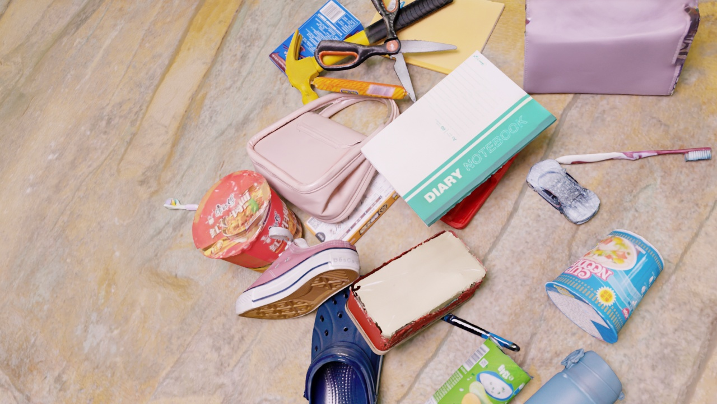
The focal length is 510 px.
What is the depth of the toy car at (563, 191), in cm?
69.1
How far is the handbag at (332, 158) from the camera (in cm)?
78.9
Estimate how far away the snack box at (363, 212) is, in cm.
77.8
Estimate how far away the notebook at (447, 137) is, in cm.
67.1
